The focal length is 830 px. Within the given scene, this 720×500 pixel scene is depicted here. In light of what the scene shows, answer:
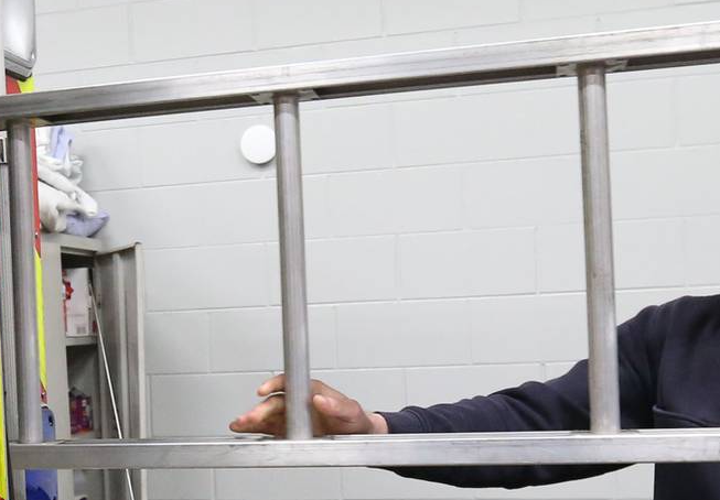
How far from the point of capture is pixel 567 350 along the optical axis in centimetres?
236

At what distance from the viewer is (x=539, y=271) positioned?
2403 mm

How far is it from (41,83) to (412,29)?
124cm

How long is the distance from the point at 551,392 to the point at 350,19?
165cm

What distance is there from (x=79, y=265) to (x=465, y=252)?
3.81 ft

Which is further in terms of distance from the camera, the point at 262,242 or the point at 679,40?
the point at 262,242

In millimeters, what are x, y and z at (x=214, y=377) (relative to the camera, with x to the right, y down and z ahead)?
(-449, 405, 2673)

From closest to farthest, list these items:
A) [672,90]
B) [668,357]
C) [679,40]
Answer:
[679,40], [668,357], [672,90]

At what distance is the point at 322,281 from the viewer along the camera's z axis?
2598mm

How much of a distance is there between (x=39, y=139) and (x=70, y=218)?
0.92 feet

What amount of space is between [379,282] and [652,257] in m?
0.81

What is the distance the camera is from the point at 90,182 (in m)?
2.82

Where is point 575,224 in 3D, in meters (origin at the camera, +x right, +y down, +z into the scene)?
(0.62, -0.07, 2.36)

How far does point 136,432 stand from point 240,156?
0.89m

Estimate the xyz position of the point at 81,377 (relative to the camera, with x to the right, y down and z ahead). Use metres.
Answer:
(-0.87, 0.41, 2.72)

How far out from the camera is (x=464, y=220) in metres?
2.47

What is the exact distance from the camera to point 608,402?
0.75 metres

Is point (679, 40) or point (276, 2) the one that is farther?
point (276, 2)

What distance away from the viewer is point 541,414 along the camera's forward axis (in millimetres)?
1230

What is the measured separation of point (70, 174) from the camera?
2660 millimetres

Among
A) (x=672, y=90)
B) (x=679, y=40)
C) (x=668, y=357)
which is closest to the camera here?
(x=679, y=40)

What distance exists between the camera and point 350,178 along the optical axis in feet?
8.45

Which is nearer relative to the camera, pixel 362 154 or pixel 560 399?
pixel 560 399
